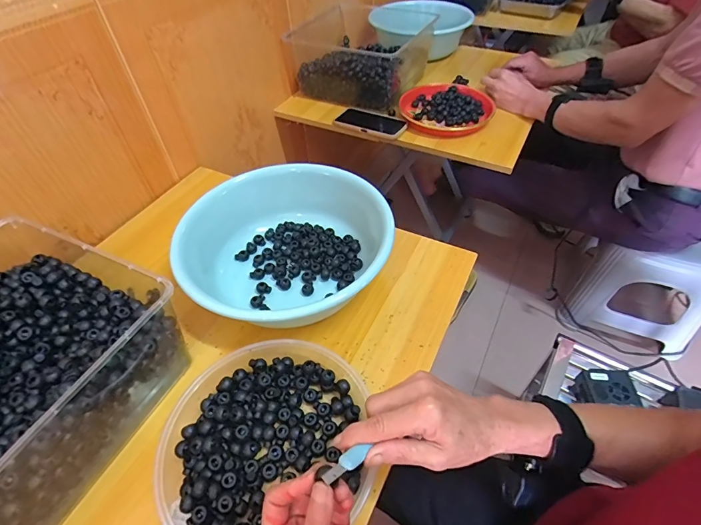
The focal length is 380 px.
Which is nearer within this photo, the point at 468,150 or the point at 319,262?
the point at 319,262

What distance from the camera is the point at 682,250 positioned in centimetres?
83.5

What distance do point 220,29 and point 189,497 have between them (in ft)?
2.54

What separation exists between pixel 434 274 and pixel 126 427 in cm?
44.5

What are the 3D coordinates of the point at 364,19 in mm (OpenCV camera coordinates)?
(37, -655, 1027)

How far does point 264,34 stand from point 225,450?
821 millimetres

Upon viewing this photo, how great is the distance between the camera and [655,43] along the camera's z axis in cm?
84.4

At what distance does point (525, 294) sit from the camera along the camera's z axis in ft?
3.73

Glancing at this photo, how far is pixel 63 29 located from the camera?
0.52 meters

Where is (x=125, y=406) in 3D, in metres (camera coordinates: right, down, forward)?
(-0.244, 0.156, 0.413)

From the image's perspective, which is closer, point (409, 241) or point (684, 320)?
point (409, 241)

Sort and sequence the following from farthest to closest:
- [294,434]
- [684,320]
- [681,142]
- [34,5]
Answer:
1. [684,320]
2. [681,142]
3. [34,5]
4. [294,434]

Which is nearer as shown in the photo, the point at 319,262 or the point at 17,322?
the point at 17,322

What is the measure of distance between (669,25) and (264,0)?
3.528ft

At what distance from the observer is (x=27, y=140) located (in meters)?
0.53

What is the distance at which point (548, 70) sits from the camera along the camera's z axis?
3.035 feet

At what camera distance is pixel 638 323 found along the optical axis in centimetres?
97.2

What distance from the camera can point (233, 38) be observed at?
0.77 m

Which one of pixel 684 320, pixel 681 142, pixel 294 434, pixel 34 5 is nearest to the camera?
pixel 294 434

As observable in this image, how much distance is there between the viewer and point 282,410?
0.44 m

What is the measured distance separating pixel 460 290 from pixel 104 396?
18.06 inches

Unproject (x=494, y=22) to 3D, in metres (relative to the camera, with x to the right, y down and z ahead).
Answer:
(0.471, -0.789, 1.251)

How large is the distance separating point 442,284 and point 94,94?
1.988 feet
